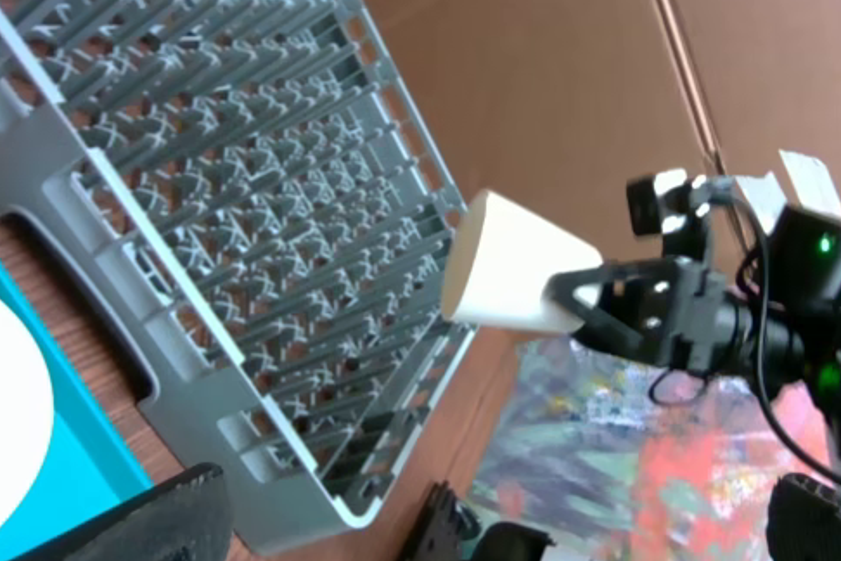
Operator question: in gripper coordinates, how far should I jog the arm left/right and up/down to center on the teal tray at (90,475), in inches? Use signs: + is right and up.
[-10.7, -7.7]

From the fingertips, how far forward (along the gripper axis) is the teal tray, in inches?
8.1

